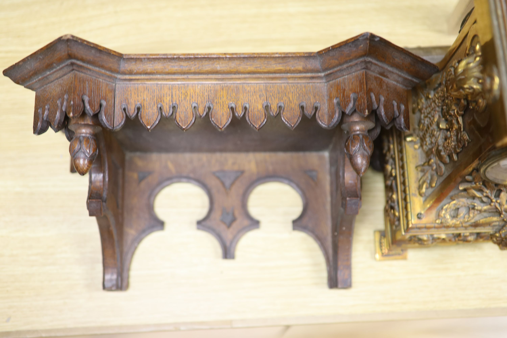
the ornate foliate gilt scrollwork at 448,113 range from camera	69.1 centimeters
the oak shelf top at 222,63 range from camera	65.5 centimeters
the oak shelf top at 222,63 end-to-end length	37.8 centimeters
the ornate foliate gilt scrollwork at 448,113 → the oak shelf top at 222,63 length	21.5 centimeters
